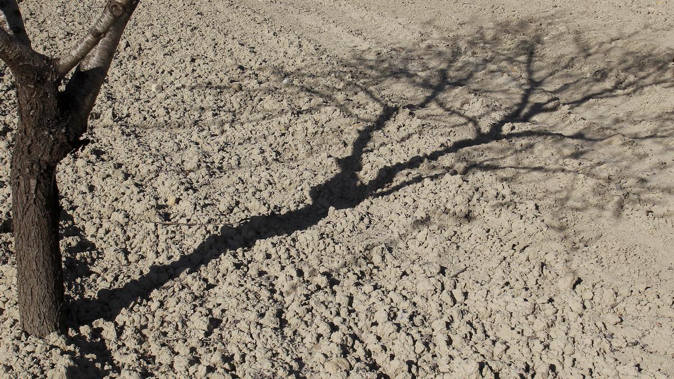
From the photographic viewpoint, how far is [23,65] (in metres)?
2.70

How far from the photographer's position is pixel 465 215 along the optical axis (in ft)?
14.4

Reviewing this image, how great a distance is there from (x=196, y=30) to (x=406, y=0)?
2.92 metres

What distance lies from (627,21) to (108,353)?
21.4 ft

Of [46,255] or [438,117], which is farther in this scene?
[438,117]

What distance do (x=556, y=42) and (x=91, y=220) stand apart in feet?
17.2

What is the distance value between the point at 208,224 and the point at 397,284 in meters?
1.40

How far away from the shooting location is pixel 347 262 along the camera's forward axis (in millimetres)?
3945

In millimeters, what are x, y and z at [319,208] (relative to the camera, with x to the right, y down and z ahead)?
(-134, 144, 4477)

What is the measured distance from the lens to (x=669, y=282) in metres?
3.77

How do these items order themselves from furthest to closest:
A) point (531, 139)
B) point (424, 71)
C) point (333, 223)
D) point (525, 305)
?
point (424, 71), point (531, 139), point (333, 223), point (525, 305)

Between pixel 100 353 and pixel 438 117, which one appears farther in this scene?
pixel 438 117

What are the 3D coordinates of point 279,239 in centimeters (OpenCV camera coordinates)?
(-39, 34, 405)

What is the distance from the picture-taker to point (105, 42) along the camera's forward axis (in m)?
2.99

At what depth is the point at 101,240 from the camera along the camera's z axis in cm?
403

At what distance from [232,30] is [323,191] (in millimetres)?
3429

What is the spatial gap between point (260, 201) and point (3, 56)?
84.6 inches

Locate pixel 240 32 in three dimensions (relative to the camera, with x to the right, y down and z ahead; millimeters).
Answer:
(-1155, -1880, 7109)

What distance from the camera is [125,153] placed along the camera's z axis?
4898 mm

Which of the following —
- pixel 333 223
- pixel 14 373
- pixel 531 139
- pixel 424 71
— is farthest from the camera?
pixel 424 71

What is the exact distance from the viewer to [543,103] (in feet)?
18.6

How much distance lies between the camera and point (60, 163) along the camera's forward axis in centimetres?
468

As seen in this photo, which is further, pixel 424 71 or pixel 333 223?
pixel 424 71
